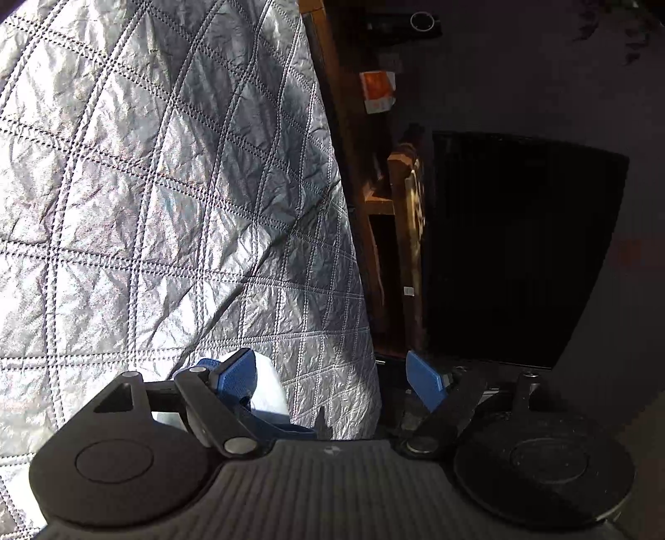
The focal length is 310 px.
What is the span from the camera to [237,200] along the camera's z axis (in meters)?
0.167

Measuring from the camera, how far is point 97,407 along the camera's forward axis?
0.063 m

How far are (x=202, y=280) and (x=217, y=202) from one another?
42 millimetres

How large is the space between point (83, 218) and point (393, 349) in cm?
131.1

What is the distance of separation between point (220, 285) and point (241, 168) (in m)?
0.068

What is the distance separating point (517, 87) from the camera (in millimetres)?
589

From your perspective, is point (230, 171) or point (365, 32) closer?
point (230, 171)

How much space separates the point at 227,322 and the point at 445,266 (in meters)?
0.992

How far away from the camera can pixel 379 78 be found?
0.691 meters

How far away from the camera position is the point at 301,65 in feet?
0.662

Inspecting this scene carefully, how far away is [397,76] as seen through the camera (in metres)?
0.715

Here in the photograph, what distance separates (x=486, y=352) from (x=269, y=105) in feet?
4.508

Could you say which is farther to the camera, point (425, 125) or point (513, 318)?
point (513, 318)

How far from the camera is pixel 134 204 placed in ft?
0.360

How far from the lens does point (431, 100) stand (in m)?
0.724

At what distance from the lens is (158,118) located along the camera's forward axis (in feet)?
0.364

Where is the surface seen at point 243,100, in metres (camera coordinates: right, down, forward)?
(-0.051, -0.108, 0.157)

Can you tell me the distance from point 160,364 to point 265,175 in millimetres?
128

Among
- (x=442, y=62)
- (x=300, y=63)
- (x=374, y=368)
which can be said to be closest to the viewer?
(x=300, y=63)

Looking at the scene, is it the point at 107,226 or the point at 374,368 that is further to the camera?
the point at 374,368

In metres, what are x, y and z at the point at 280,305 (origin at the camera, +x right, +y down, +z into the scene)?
(-0.035, 0.017, 0.218)

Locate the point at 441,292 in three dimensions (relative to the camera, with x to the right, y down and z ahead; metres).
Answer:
(0.414, 0.042, 1.100)

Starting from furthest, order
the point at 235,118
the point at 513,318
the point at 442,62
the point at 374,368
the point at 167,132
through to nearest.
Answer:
the point at 513,318
the point at 442,62
the point at 374,368
the point at 235,118
the point at 167,132
